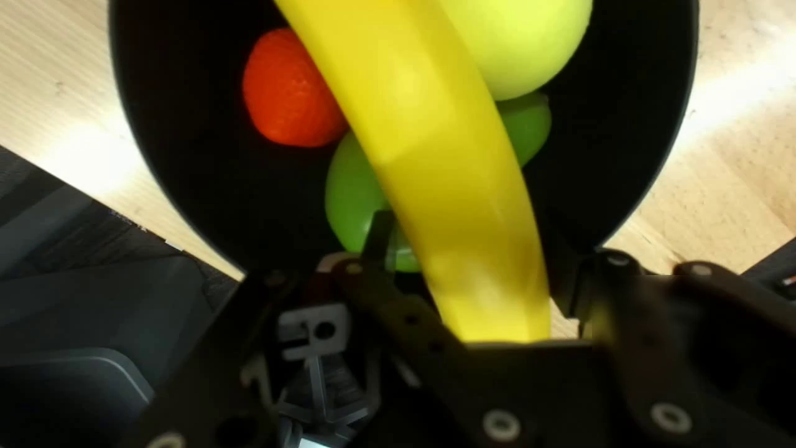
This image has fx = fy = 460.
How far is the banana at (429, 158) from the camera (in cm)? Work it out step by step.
Actual span ~ 3.9 cm
Endpoints: (382, 184), (501, 121)
Span in pixels = sqrt((501 - 382)**2 + (184 - 121)**2) = 135 px
Depth = focal length * actual span / span in pixels = 460 * 3.9 / 135 = 13.3 cm
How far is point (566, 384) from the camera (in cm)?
8.4
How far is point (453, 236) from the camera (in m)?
0.14
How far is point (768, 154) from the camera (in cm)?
23.6
